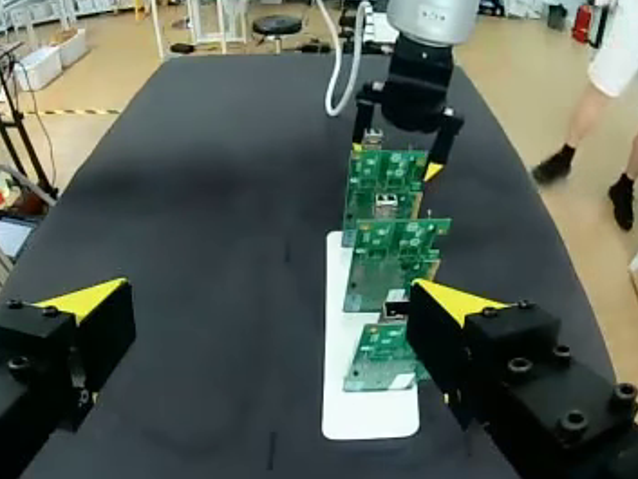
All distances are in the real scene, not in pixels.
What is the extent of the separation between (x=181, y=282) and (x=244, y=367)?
0.117m

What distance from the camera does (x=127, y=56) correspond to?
101.22 inches

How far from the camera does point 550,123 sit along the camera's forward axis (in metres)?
1.964

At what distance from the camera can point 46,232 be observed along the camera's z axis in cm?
40.6

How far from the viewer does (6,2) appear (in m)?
1.858

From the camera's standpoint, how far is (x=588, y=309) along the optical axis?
351mm

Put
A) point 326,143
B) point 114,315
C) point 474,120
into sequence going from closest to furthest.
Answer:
point 114,315, point 326,143, point 474,120

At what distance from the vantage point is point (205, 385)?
0.311 metres

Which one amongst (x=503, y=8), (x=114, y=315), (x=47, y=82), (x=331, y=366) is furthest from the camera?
(x=503, y=8)

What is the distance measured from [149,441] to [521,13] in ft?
16.355

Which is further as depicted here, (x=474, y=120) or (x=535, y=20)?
(x=535, y=20)

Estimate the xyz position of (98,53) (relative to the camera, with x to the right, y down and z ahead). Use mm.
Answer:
(-1970, -1576, 2691)

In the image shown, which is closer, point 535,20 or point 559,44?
point 559,44

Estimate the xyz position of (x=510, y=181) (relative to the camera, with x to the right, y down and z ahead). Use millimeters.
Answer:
(274, -69, 494)

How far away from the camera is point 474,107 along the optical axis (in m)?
0.628

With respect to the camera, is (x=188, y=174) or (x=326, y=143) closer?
(x=188, y=174)

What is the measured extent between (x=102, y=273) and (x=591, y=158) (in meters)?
2.297

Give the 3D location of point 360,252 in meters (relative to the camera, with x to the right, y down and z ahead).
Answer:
(0.030, 0.010, 0.275)

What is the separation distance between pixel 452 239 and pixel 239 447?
0.312 m

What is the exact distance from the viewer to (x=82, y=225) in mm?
421

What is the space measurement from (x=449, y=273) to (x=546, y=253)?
0.448ft

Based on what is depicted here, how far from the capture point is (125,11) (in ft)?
11.563

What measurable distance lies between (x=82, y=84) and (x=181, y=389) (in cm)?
286.9
